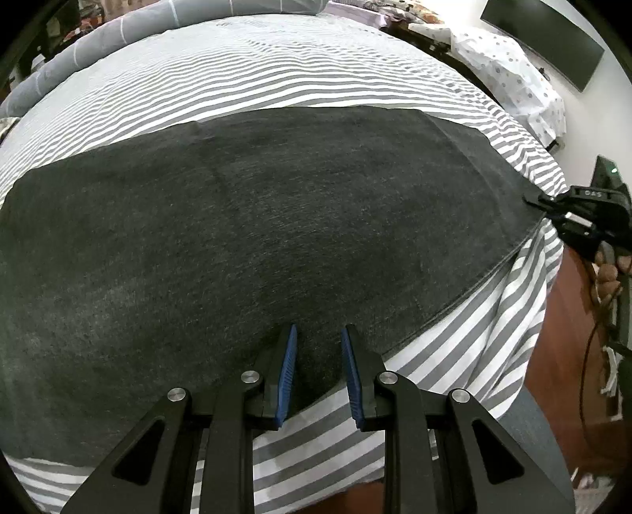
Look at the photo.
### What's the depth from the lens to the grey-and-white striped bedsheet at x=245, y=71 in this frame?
It's 20.8cm away.

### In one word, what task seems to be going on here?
Folding

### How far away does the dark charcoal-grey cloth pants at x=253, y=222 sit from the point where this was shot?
Its depth is about 13.0cm.

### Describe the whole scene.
A dark charcoal-grey piece of clothing is spread out on a bed with a grey-and-white striped sheet. Black gripper jaws with blue inner pads reach in from the bottom, and another black gripper held by a hand is at the cloth's right end. Behind the bed are a long grey padded roll, some patterned fabric and a dark screen on a pale wall.

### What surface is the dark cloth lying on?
A bed with a striped sheet

